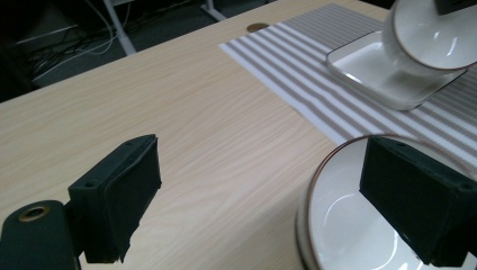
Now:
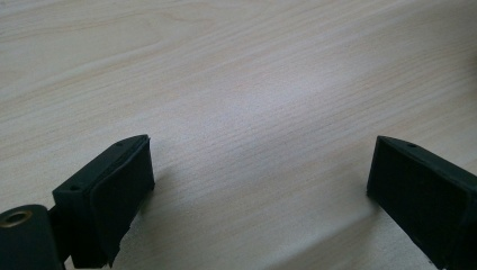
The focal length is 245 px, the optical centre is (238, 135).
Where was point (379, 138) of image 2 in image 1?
on the gripper
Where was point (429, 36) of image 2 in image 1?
[280, 234]
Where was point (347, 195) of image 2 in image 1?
out of view
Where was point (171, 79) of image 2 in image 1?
out of view
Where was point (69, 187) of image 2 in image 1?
on the gripper
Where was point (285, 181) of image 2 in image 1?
out of view
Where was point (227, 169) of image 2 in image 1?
out of view
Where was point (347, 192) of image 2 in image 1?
out of view
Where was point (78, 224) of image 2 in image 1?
on the gripper
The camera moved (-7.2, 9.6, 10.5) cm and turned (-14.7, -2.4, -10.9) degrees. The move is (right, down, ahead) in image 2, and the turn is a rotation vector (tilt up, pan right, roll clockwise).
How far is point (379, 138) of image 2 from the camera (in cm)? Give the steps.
In image 1: it moves with the camera, so can't triangulate
Depth ~ 8.2 cm
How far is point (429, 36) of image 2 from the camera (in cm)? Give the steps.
In image 1: (280, 234)
Lens distortion: small
Corrected for the turn = (280, 234) rotated by (14.7, 2.4, 10.9) degrees = (275, 174)
Shift in x = 275 - 429 = -154 px
Pixels from centre = 275 - 238 = 37 px
Depth = (focal length * move right - pixels from centre * move ahead) / shift = (245 * (-7.2) - 37 * 10.5) / (-154) = (-1764 - 388.5) / (-154) = -2152.5 / (-154) = 14.0 cm
